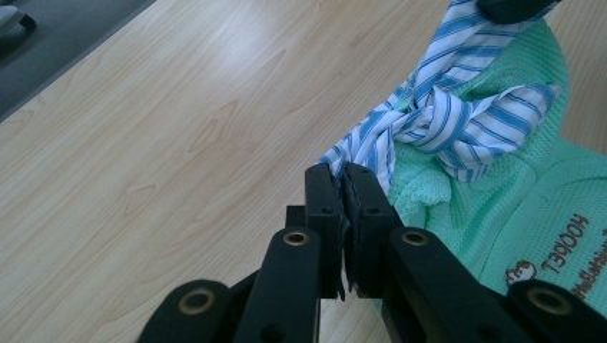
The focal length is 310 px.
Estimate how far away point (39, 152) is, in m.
0.28
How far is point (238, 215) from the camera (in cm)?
22.7
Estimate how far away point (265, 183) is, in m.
0.23
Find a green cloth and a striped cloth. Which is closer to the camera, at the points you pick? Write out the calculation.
Green cloth: pixel (553, 172), depth ≈ 21.0 cm
Striped cloth: pixel (467, 132), depth ≈ 10.5 cm
Compare the depths: 10.5 < 21.0
Closer: striped cloth
